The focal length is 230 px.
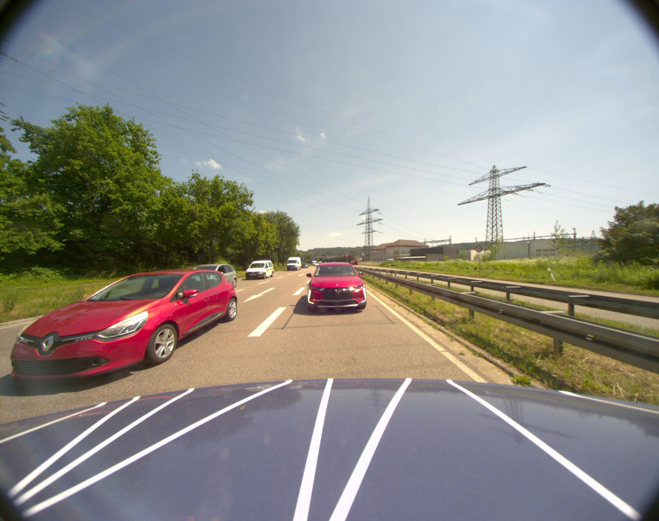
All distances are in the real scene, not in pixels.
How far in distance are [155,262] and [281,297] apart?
28791 millimetres

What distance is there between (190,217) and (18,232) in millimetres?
9990

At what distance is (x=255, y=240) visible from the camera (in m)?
32.7

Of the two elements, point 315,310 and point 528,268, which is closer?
point 315,310

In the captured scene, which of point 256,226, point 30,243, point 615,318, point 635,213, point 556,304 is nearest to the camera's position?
point 615,318

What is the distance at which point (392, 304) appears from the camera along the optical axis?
8574 mm

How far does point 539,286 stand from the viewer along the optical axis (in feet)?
53.7

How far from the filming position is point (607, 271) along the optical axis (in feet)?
47.8

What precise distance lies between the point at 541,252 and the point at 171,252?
49952 millimetres

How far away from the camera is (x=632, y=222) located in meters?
21.8

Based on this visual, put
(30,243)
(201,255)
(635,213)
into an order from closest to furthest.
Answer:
1. (30,243)
2. (635,213)
3. (201,255)

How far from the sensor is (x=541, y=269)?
24.0 meters

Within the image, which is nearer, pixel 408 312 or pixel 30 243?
pixel 408 312

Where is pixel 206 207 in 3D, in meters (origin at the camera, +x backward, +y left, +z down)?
(-20.87, 11.22, -4.95)

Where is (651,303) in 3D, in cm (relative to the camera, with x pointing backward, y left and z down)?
(-983, -1361, 171)

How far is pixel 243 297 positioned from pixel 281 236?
4660 centimetres

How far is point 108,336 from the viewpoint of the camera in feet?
10.1

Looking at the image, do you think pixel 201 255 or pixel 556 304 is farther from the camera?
pixel 201 255

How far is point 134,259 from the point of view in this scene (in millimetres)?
25728

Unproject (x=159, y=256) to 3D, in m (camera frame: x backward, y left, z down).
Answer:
(-32.30, 23.90, -0.97)

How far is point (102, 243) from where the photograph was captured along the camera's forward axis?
19.0m

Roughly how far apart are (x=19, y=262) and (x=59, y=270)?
254 cm

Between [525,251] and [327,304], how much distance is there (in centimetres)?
3954
